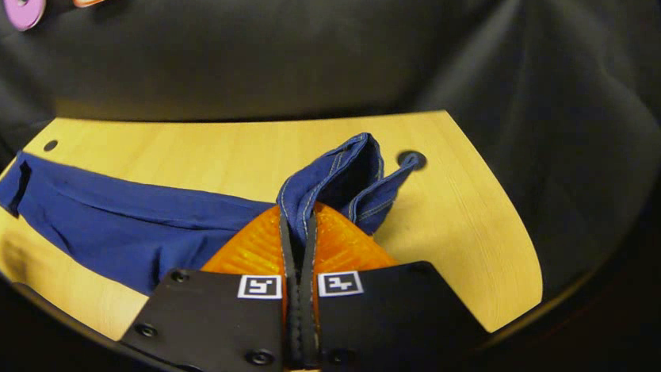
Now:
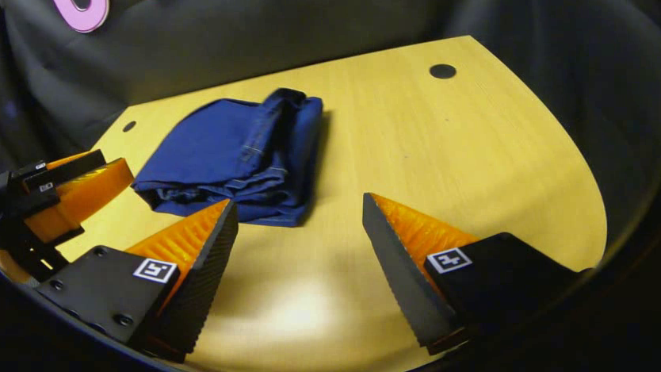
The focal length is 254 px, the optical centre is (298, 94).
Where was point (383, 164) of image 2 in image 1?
hidden
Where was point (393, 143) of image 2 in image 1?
hidden
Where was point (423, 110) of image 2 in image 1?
hidden
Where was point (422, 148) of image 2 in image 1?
hidden
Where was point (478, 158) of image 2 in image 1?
hidden
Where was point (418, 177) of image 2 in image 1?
hidden
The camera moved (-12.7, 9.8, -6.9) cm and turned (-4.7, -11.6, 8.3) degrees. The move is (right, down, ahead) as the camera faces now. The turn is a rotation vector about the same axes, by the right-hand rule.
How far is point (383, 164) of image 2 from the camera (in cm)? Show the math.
In image 1: hidden, so can't triangulate
Depth ≈ 32.9 cm
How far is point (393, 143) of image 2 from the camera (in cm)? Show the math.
In image 1: hidden, so can't triangulate
Depth ≈ 35.5 cm
